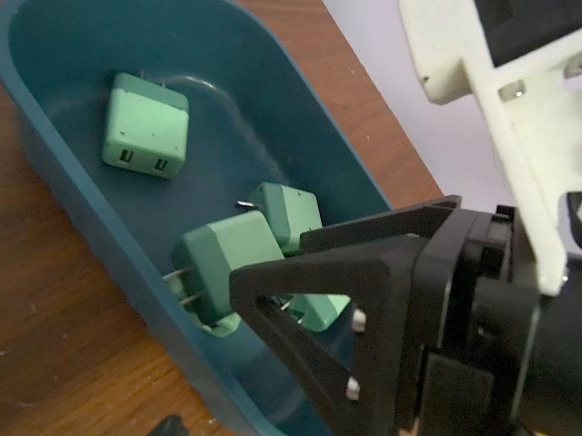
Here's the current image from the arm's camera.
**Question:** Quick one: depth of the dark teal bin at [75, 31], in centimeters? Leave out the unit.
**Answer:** 18.1

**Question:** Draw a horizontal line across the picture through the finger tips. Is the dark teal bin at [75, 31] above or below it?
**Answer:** above

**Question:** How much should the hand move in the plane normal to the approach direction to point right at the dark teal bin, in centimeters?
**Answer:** left: 13.1, then up: 8.4

